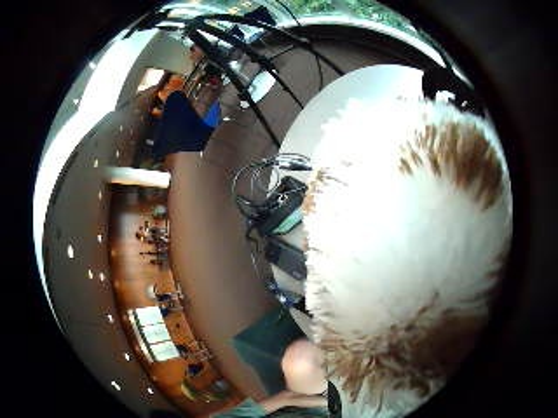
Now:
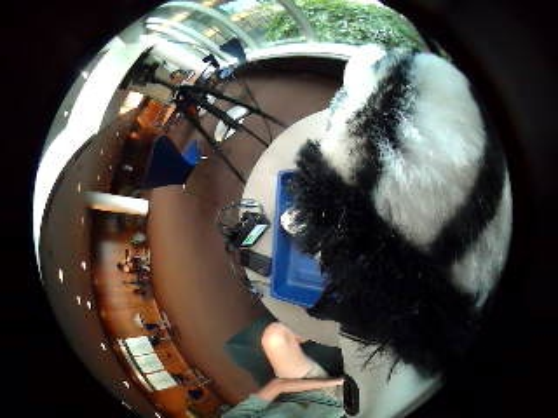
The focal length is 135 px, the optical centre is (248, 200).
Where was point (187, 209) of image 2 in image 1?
[207, 182]
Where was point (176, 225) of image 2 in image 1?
[196, 198]
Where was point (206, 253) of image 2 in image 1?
[225, 229]
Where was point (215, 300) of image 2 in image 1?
[229, 279]
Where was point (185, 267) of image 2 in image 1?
[202, 241]
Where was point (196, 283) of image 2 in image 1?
[212, 259]
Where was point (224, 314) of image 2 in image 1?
[236, 295]
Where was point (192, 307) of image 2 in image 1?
[206, 282]
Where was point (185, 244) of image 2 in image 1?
[204, 218]
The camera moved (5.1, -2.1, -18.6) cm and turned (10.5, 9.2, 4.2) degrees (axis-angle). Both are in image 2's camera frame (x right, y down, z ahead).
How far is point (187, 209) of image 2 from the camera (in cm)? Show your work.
In image 1: (207, 182)
Lens distortion: small
Without the rotation = (207, 182) rotated by (-10.5, -9.2, -4.2) degrees = (182, 211)
Parallax in x = 182 - 187 = -5 px, too small to triangulate
Depth by eye ≈ 218.5 cm
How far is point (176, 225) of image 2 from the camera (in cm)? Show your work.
In image 1: (196, 198)
Lens distortion: small
Without the rotation = (196, 198) rotated by (-10.5, -9.2, -4.2) degrees = (169, 229)
Parallax in x = 169 - 176 = -7 px, too small to triangulate
Depth by eye ≈ 234.3 cm
